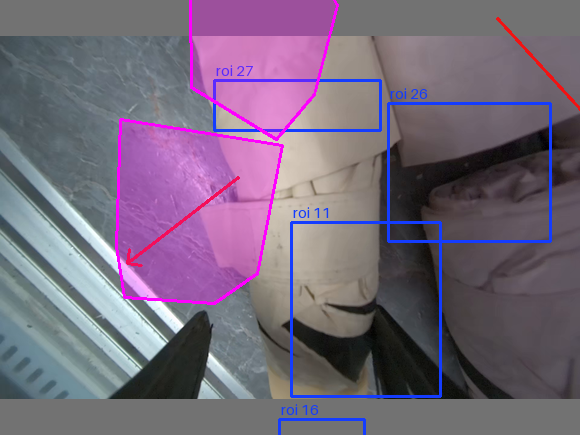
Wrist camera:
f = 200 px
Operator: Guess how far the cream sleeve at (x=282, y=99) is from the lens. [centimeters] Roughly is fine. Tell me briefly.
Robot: The cream sleeve at (x=282, y=99) sits 7 cm from the camera.
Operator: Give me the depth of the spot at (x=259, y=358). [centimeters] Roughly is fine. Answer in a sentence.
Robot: The distance from the camera to the spot at (x=259, y=358) is 14 cm.
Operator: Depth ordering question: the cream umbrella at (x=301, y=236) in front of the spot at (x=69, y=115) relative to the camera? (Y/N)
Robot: Y
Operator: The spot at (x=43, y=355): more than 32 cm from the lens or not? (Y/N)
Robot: N
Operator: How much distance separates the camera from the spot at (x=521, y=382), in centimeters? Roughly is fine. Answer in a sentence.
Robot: The distance between the camera and the spot at (x=521, y=382) comes out to 9 cm.
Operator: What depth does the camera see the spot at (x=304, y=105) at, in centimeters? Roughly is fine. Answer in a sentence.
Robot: The spot at (x=304, y=105) appears at a camera distance of 7 cm.
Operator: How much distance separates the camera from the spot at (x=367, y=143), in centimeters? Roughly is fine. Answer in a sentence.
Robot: The spot at (x=367, y=143) appears at a camera distance of 7 cm.
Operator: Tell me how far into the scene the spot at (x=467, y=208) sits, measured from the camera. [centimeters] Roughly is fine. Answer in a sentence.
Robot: In this image, the depth of the spot at (x=467, y=208) is roughly 8 cm.
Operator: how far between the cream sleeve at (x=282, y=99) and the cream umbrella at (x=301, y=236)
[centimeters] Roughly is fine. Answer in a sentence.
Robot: The distance separating the cream sleeve at (x=282, y=99) and the cream umbrella at (x=301, y=236) is roughly 4 cm.
